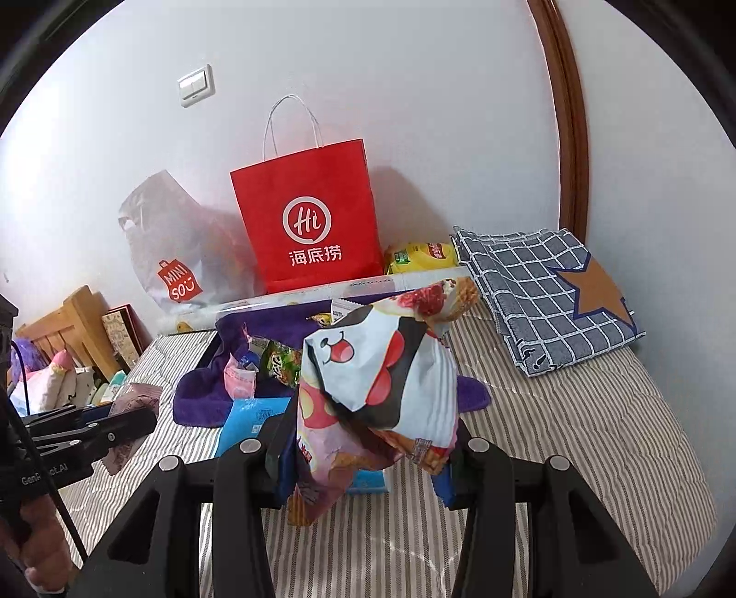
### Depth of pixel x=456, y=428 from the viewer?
~67 mm

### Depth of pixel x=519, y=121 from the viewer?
~423 mm

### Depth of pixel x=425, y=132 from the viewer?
~462 mm

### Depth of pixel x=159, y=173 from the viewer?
~364 mm

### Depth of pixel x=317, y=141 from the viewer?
~477 mm

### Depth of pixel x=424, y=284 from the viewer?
~444 mm

